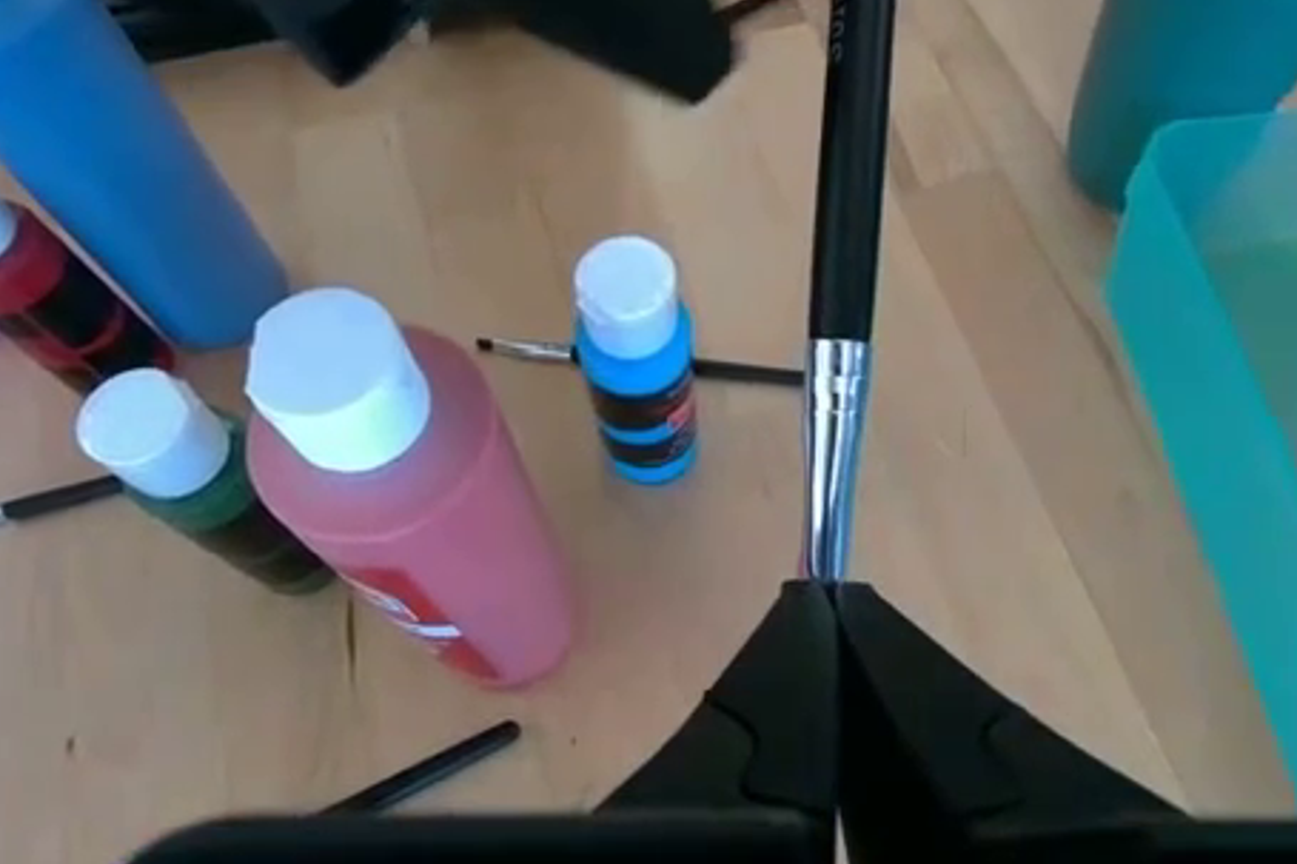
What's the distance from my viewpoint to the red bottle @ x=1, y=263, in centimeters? 27.0 cm
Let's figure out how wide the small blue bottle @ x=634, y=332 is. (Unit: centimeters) 3.2 cm
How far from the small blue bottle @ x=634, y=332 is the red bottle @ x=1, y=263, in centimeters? 19.3 cm
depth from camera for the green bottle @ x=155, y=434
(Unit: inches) 8.9 in
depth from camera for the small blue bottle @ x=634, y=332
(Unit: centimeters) 24.6 cm
